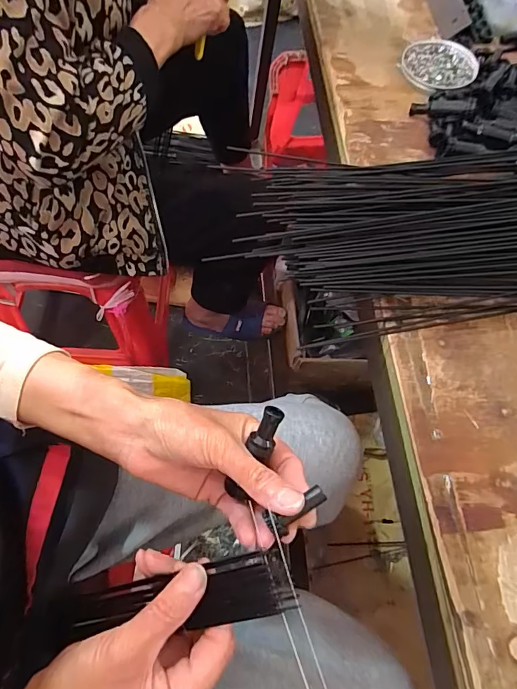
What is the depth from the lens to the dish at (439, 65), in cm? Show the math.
Edges: (400, 69), (477, 59)
True size across the line of sight ≈ 9.9 cm
Size in the image = √((477 − 400)² + (69 − 59)²) = 78 px
Focal length ≈ 420 px
Depth = focal length × true size / size in the image = 420 × 9.9 / 78 = 53.3 cm
